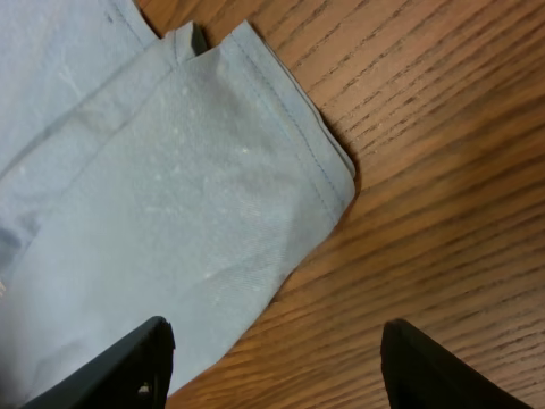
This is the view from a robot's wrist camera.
true distance point [337, 46] to point [119, 195]: 14.0 centimetres
camera depth of point [116, 323]: 23.3 centimetres
front-most of point [119, 195], point [437, 140]: Point [437, 140]
sensor-to-point [399, 205] distance: 15.6 centimetres
point [337, 46] depth: 15.1 centimetres
point [162, 126] observed depth: 18.1 centimetres
